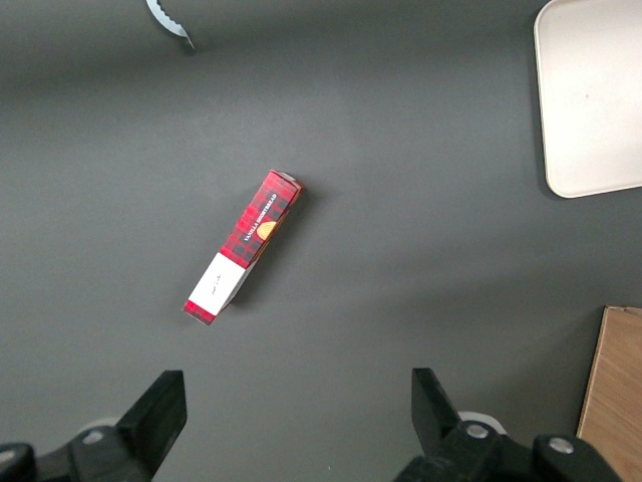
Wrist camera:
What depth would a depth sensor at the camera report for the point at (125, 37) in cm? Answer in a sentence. The camera's distance to the point at (125, 37) comes out to 50.8 centimeters.
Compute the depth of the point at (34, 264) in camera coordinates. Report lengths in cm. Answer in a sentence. The camera is separated from the point at (34, 264) by 56.3 centimeters.
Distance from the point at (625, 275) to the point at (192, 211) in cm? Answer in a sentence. The direct distance between the point at (192, 211) and the point at (625, 275) works out to 62.8 centimeters.
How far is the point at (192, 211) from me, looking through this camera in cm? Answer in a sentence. The point at (192, 211) sits 54.8 centimeters from the camera.
